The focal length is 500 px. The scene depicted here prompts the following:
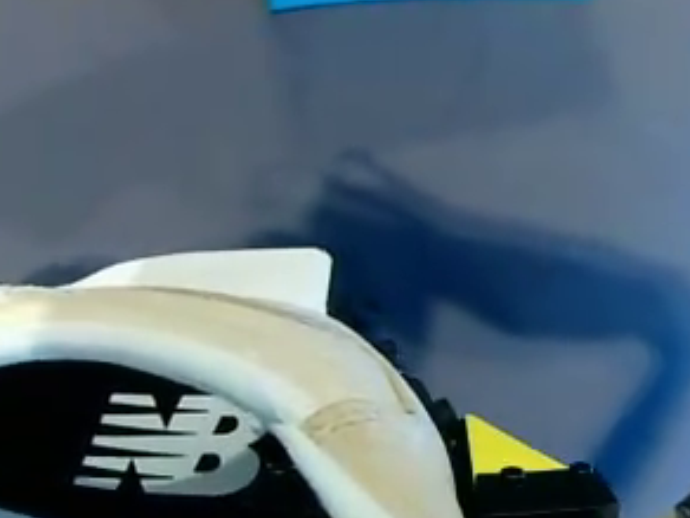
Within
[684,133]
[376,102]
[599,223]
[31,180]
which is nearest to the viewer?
[31,180]

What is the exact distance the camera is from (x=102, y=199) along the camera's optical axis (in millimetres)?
354

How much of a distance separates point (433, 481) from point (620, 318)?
0.478m

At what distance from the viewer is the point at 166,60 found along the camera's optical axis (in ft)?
1.211

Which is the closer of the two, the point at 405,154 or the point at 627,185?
the point at 405,154

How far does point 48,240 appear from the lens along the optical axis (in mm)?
342

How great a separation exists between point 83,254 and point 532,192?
0.398 m

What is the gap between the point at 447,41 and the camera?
432 mm

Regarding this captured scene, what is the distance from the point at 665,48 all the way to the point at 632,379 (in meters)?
0.433

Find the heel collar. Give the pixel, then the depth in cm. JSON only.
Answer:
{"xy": [119, 341], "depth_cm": 8.0}

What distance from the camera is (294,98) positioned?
0.394m

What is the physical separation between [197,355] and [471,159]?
392mm

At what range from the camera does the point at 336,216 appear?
399mm

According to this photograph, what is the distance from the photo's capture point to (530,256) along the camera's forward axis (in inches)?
17.36

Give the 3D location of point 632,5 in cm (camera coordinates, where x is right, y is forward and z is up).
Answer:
(36.0, 50.4, 33.1)

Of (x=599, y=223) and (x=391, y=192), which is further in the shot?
(x=599, y=223)

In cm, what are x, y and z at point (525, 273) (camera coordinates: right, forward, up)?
(16.6, 43.9, -1.4)

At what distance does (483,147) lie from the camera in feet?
1.428
